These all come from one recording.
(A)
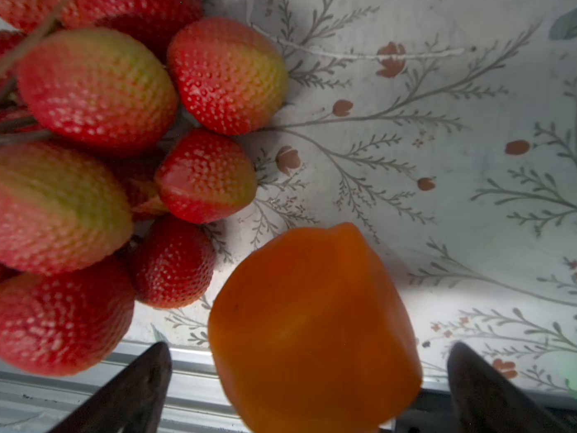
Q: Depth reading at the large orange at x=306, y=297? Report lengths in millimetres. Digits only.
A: 84
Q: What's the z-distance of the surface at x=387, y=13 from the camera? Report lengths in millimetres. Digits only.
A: 101
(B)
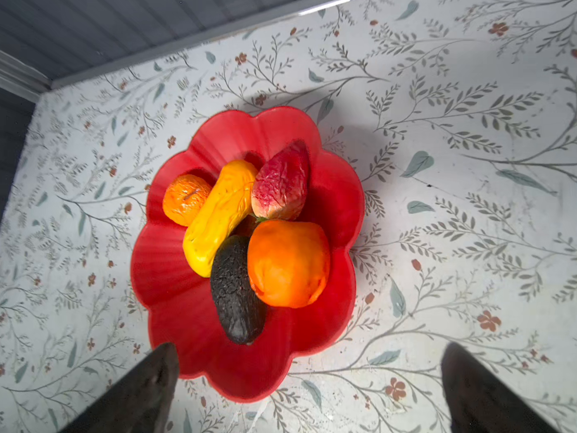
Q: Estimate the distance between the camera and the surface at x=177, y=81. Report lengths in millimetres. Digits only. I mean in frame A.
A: 94
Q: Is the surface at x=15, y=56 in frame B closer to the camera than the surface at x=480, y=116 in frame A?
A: Nope.
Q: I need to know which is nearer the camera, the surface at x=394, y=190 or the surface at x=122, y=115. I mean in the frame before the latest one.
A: surface at x=122, y=115
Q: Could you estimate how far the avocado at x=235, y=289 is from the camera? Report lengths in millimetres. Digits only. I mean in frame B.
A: 255
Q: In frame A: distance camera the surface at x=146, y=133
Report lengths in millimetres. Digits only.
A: 93
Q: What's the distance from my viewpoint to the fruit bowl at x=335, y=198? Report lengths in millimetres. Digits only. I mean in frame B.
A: 251
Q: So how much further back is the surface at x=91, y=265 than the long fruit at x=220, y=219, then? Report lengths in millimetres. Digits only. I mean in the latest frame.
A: 135
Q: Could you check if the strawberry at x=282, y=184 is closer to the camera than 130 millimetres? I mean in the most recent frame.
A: Nope.
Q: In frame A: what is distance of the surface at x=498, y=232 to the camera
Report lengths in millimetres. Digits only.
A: 115
